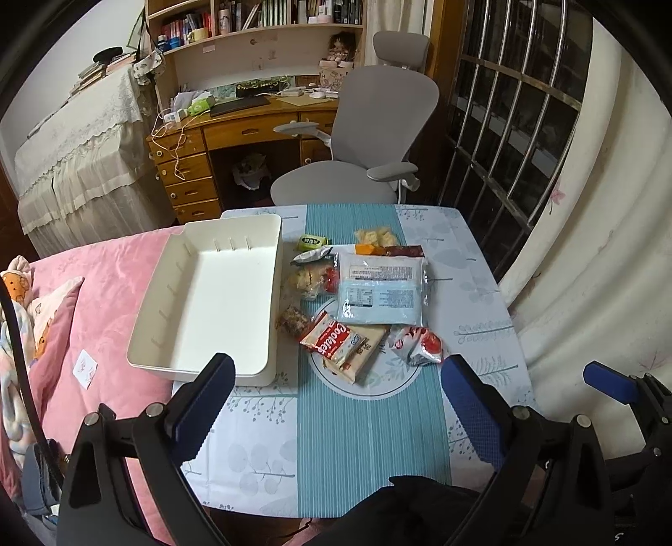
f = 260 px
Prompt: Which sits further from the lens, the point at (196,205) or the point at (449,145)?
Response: The point at (196,205).

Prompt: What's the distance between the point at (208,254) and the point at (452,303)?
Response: About 54.0 cm.

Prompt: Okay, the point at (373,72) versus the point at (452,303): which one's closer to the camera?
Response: The point at (452,303).

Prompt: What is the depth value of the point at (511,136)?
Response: About 55.0 cm.

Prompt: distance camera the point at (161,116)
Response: About 101.9 cm.

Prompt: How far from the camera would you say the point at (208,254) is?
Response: About 54.1 cm.

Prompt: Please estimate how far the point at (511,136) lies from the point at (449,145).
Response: About 36.2 cm.

